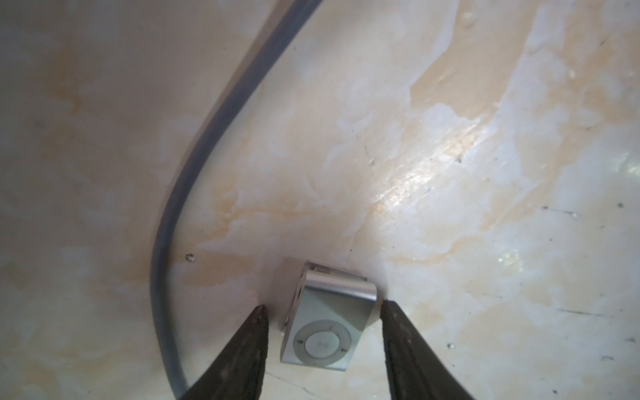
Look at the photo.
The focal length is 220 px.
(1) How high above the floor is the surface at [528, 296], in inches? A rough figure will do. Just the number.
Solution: 0
